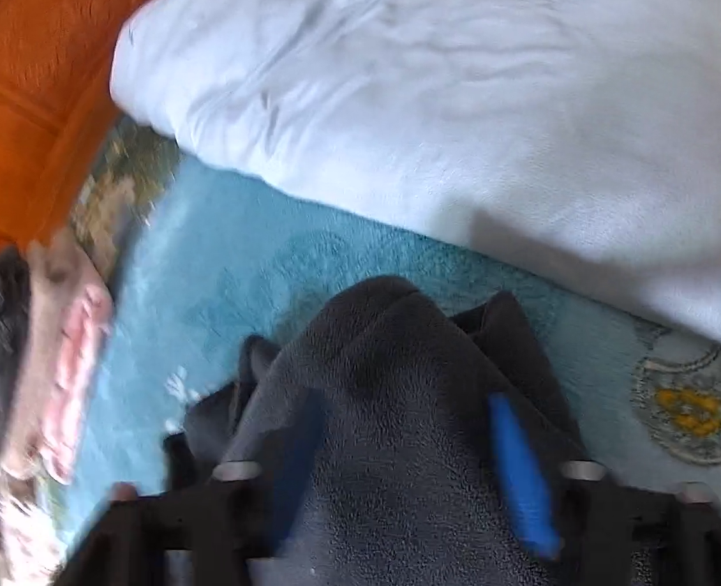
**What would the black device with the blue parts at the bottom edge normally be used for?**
It looks like a gripper, which is used for grasping and picking things up.

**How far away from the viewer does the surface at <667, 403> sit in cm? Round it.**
12 centimetres

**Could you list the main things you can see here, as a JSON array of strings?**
["dark grey fleece fabric", "teal patterned fabric", "white bedding or pillow", "folded pink and beige fabrics", "orange-brown wooden surface", "black gripper with blue parts"]

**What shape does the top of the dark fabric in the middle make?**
It rises to a rounded peak, a bit like a small hill.

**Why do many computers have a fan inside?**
A fan moves air through the computer to keep its parts from overheating.

